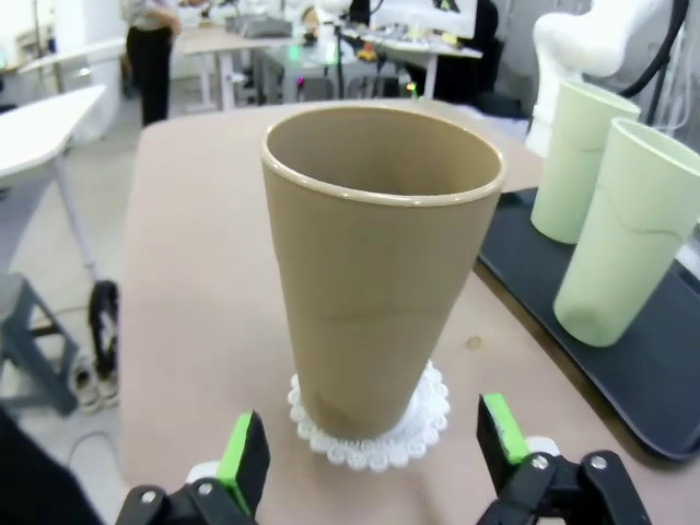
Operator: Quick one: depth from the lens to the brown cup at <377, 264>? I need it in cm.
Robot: around 11 centimetres
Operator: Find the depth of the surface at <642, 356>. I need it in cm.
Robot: around 26 centimetres
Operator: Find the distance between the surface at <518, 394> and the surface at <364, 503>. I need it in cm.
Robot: around 12 centimetres
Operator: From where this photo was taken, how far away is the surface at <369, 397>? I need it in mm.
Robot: around 171 millimetres
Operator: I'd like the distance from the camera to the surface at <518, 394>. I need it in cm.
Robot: around 24 centimetres
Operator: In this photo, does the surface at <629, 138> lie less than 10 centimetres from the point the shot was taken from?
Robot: no
